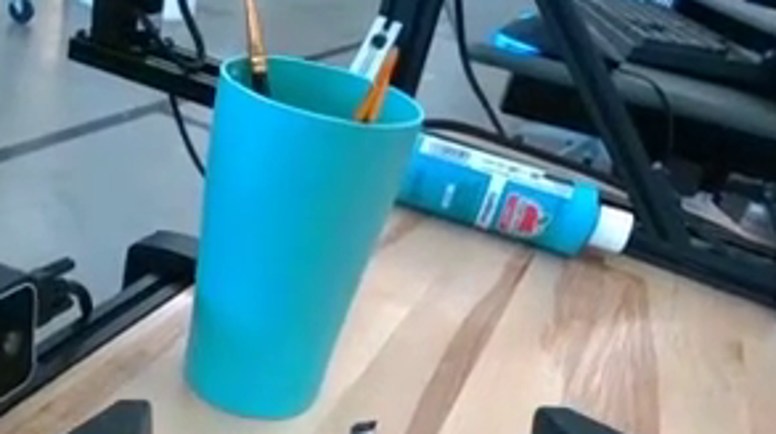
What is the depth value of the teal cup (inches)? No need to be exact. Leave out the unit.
11

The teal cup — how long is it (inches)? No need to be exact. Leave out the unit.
6

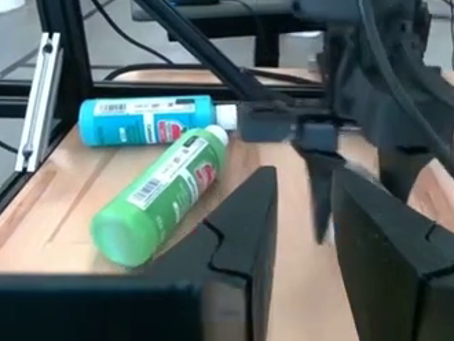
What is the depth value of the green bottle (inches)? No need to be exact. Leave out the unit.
12

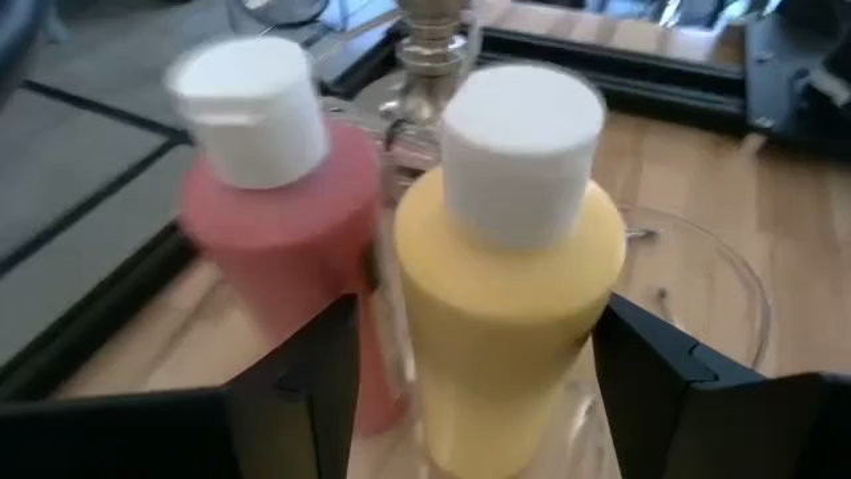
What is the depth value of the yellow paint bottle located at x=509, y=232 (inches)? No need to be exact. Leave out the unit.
3

